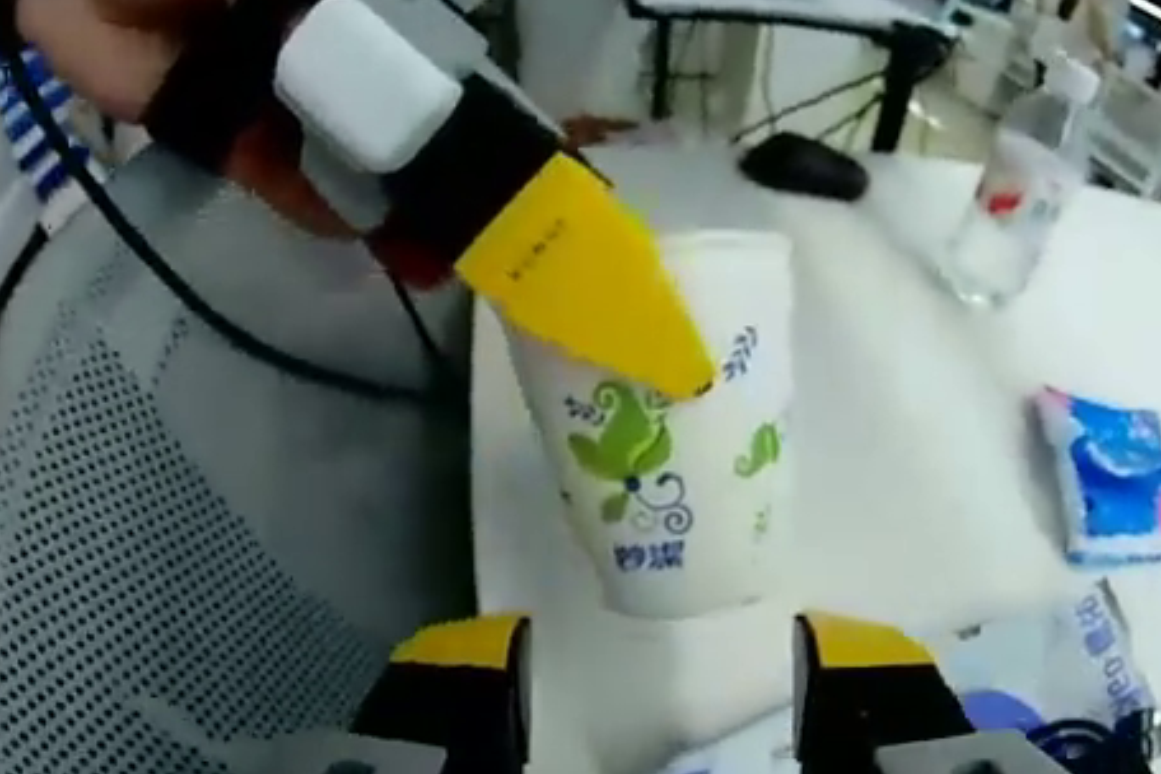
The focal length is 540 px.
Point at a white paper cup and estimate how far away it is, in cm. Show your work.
Position in the image: (678, 495)
Edges: (539, 427), (784, 423)
Size in pixels = sqrt((784 - 539)^2 + (427 - 423)^2) = 245 px
True size: about 5.2 cm
Depth = focal length * true size / size in pixels = 540 * 5.2 / 245 = 11.5 cm
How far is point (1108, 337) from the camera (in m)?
0.300
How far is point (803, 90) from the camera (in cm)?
152.8
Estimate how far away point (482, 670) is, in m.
0.080
